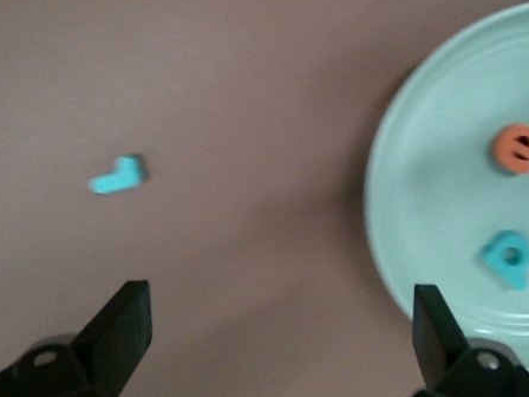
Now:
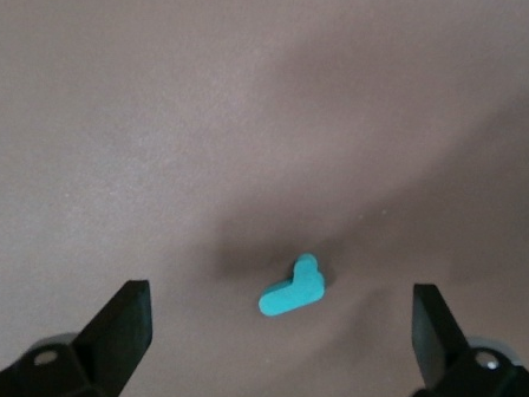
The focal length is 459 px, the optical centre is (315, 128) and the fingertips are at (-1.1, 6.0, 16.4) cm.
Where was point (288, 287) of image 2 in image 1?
[112, 175]
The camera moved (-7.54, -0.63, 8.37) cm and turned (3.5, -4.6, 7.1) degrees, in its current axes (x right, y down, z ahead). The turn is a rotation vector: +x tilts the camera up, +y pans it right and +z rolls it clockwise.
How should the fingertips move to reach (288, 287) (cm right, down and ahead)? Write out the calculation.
Same point in image 1: (112, 175)
Lens distortion: small
Corrected for the turn = (112, 175) rotated by (-3.5, 4.6, -7.1) degrees = (162, 224)
Disparity in x = 162 - 288 = -126 px
Pixels from centre = 162 - 315 = -153 px
Depth = (focal length * move right - pixels from centre * move ahead) / disparity = (459 * (-7.54) - (-153) * 8.37) / (-126) = (-3460.86 - (-1280.61)) / (-126) = -2180.25 / (-126) = 17.3 cm
Right of the camera = (x - centre x) * depth / focal length = (288 - 315) * 17.3 / 459 = -1.0 cm
Down from the camera = (y - centre y) * depth / focal length = (287 - 128) * 17.3 / 459 = 6.0 cm
Offset = (right, down, depth) - fingertips = (-1.0, 6.0, 17.3) - (-1.1, 6.0, 16.4) = (0.1, 0.0, 0.9) cm
Would the fingertips close on that exact spot? maybe
